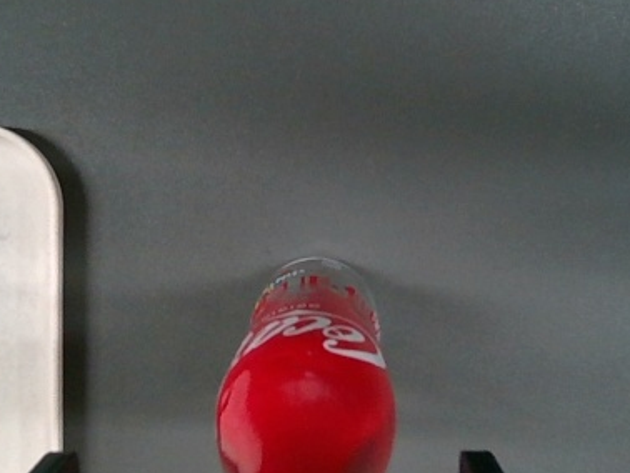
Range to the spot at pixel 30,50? 26.7 cm.
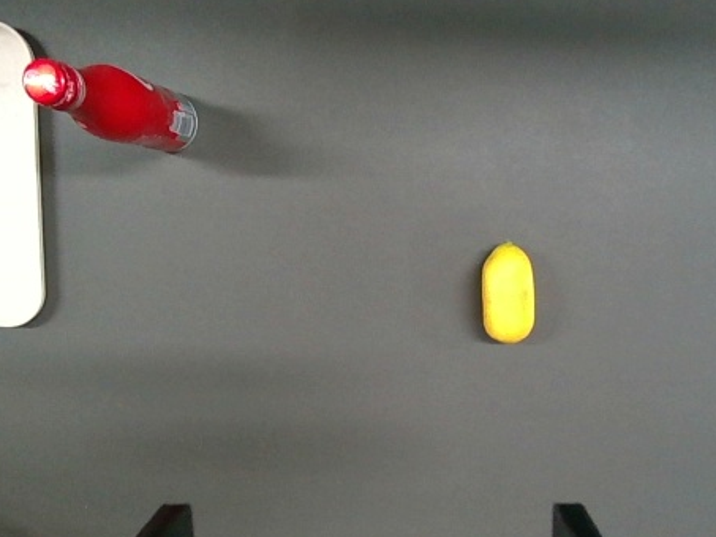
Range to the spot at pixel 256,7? 54.3 cm.
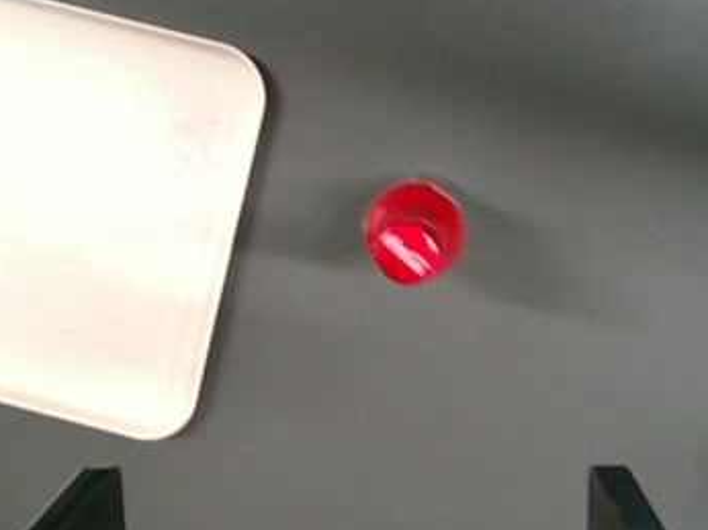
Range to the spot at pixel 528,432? 52.9 cm.
